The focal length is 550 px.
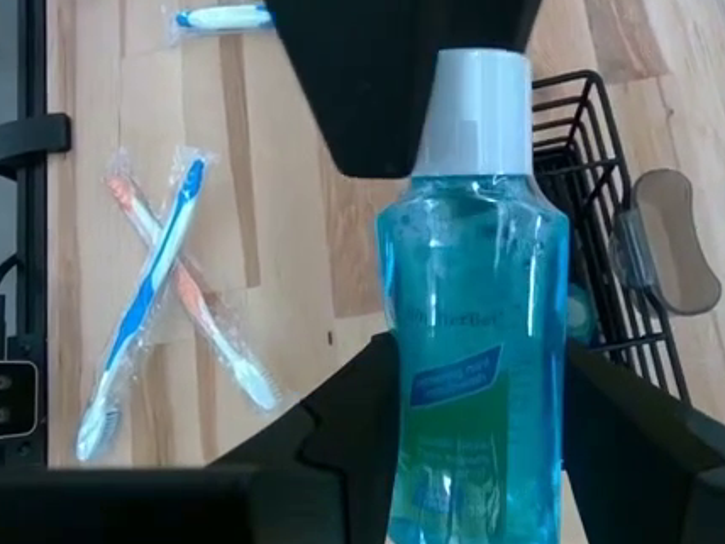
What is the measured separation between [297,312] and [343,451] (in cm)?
27.3

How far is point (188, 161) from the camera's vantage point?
36.8 cm

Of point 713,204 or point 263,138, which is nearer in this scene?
point 713,204

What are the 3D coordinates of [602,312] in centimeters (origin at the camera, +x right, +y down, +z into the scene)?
(13.0, 2.2, 28.6)

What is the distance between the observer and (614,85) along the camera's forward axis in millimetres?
313

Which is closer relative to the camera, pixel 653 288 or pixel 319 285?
pixel 653 288

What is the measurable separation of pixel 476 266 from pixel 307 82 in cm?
3.8

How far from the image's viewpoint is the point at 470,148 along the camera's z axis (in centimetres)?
8.7

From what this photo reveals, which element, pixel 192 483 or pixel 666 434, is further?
pixel 666 434

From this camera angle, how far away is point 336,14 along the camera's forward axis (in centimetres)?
7.1

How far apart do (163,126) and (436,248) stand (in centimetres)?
33.3

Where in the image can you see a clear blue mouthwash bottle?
(473, 263)

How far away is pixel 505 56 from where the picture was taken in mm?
87

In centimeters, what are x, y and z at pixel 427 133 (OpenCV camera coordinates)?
(1.1, -2.3, 9.0)

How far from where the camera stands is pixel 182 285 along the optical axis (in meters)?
0.345

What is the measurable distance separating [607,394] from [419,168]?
0.151ft

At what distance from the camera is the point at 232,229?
0.353 metres

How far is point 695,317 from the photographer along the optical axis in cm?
28.2
